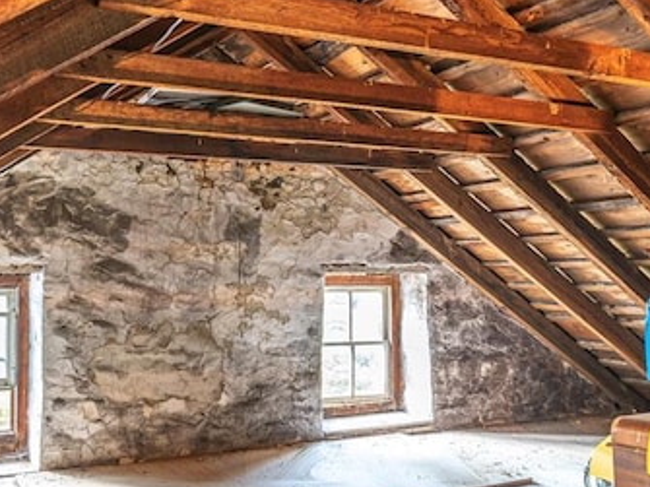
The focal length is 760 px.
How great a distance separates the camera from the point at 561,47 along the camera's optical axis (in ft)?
8.26

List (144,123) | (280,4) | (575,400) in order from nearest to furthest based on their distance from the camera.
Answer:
1. (280,4)
2. (144,123)
3. (575,400)

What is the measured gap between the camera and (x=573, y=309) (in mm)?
5040

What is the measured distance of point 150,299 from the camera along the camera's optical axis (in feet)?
15.7

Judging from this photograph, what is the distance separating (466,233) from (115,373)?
2.44 meters

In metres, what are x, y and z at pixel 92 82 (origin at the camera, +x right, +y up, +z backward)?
(-0.76, 0.53, -2.42)

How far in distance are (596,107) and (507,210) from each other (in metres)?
1.34

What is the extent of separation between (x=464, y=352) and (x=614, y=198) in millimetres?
2092

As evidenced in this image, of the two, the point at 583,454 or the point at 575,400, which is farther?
the point at 575,400

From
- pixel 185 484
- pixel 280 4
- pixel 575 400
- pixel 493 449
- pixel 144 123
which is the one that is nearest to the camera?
pixel 280 4

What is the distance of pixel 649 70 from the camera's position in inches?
100

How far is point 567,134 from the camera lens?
3.76 m

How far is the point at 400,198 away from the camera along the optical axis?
206 inches

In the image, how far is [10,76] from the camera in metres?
1.68

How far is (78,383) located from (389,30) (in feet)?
10.6

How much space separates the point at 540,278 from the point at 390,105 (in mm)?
2302

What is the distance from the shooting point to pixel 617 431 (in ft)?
10.5

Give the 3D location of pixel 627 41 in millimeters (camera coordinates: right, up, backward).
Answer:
(1208, 808, -3027)

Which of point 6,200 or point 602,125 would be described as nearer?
point 602,125

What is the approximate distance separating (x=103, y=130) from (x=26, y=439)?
2070 mm

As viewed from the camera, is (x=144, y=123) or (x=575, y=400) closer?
(x=144, y=123)

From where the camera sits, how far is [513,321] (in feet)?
19.6

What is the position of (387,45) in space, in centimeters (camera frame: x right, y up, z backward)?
(19, 62, -233)
